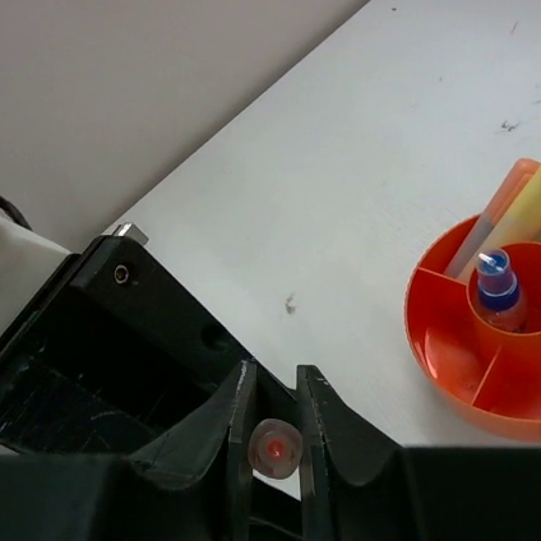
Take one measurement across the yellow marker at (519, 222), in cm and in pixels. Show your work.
True size ≈ 2.3 cm
Edge pixels: (506, 212), (535, 235)
Apparent size = √((535 − 506)² + (235 − 212)²) = 37 px
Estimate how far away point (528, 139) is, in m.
0.46
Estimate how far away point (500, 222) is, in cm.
31.7
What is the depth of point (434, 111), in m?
0.52
